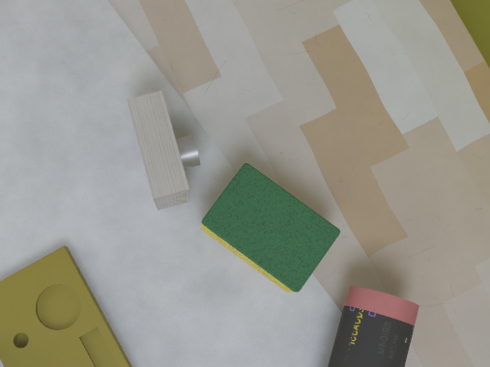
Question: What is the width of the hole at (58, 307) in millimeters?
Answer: 34 millimeters.

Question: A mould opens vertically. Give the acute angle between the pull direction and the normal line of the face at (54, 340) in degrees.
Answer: 0°.

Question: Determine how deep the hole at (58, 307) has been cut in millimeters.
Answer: 4 millimeters.

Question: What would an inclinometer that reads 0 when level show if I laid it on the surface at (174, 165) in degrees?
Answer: 0°.

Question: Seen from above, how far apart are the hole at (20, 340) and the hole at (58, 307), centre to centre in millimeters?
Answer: 36 millimeters.

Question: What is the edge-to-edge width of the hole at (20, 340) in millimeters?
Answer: 11 millimeters.

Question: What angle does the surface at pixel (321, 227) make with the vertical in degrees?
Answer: 90°.

